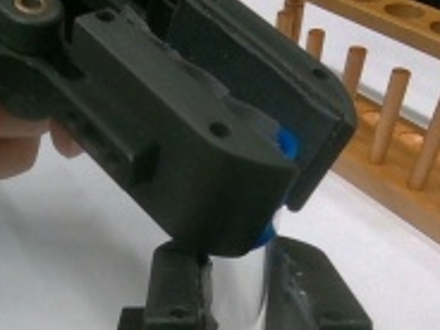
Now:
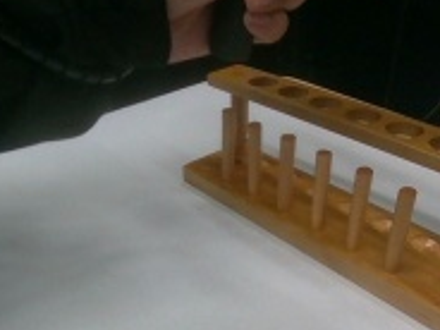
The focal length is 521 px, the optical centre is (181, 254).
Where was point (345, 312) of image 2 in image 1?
[404, 259]
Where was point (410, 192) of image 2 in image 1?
out of view
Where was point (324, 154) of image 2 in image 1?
[400, 73]
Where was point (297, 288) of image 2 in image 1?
[350, 228]
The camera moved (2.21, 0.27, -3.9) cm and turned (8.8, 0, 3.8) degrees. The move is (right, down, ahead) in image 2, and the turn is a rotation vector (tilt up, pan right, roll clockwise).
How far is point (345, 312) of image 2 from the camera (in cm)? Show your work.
Match in image 1: (404, 259)
Lens distortion: small
Corrected for the turn = (404, 259) rotated by (-8.8, 0, -3.8) degrees = (409, 325)
Parallax in x = 409 - 345 = 64 px
Pixels from centre = 409 - 181 = 228 px
Depth = (focal length · move right - pixels from centre · move ahead) / parallax = (521 · 2.21 - 228 · (-3.9)) / 64 = (1151.41 - (-889.2)) / 64 = 2040.61 / 64 = 31.9 cm
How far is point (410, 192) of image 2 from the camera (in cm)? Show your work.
Match in image 1: out of view, so can't triangulate
Depth ≈ 28.4 cm
